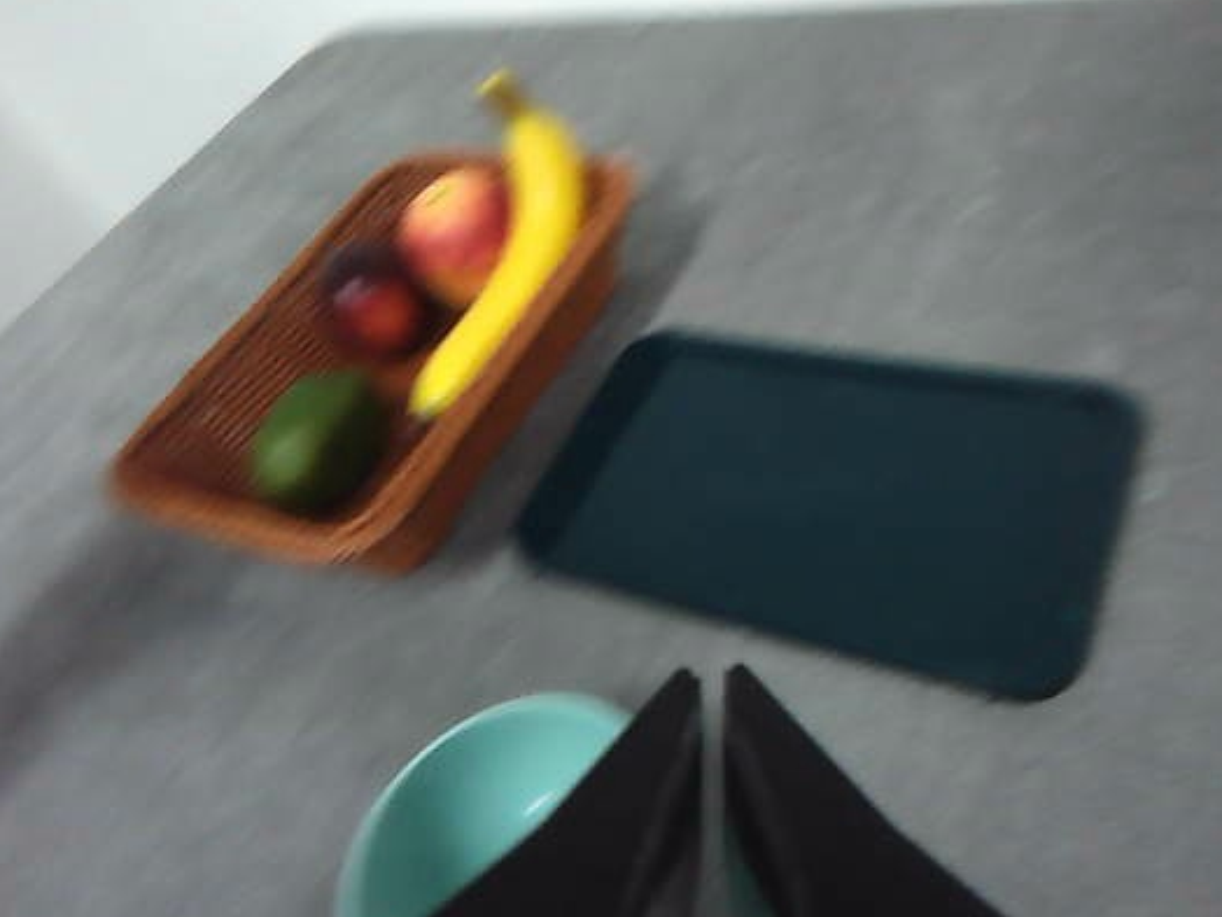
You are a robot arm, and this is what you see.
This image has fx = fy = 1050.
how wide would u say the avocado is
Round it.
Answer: ~8 centimetres.
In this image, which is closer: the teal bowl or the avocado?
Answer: The teal bowl.
